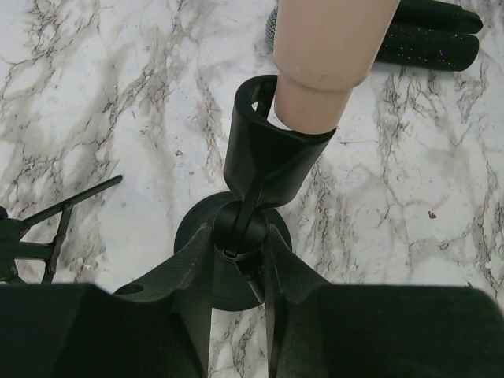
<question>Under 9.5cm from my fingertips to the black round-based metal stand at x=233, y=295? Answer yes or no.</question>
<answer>No.</answer>
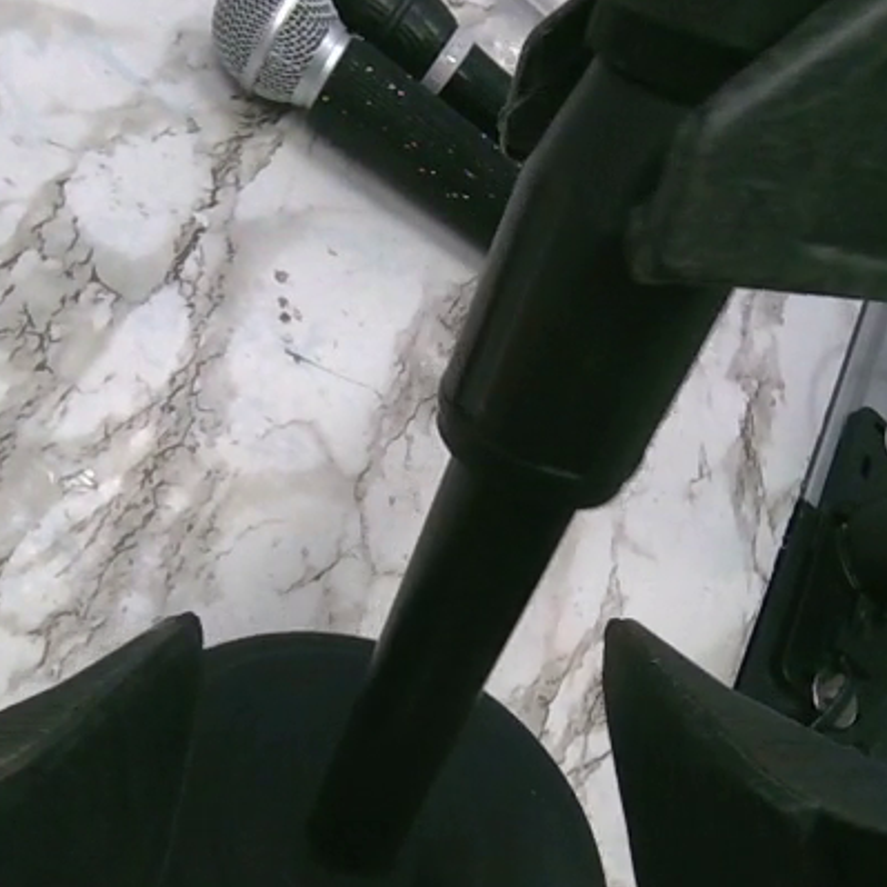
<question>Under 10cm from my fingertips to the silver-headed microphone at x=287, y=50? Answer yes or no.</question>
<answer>No.</answer>
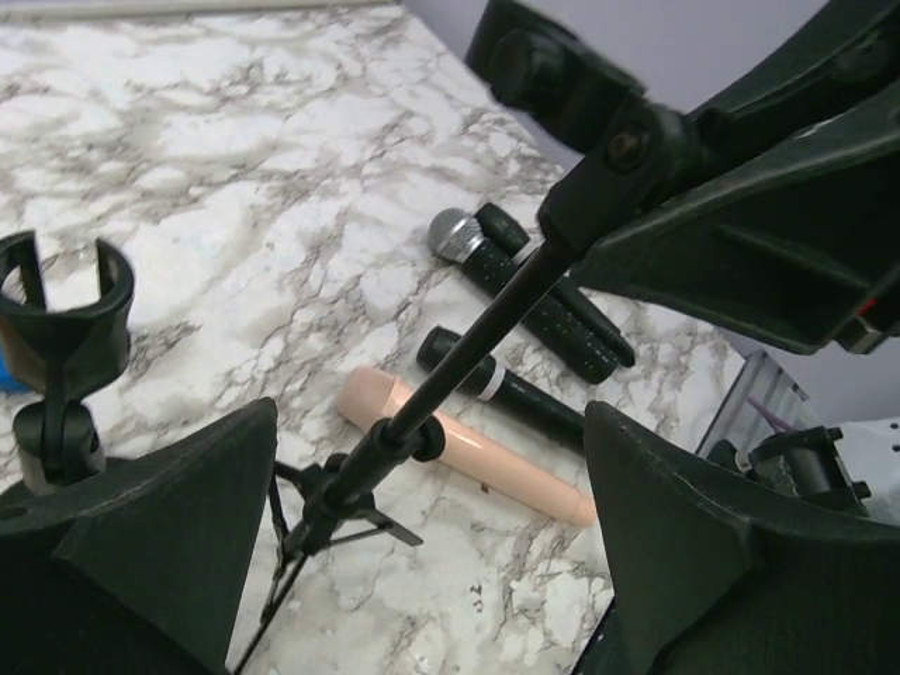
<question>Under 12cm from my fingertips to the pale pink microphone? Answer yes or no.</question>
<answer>No.</answer>
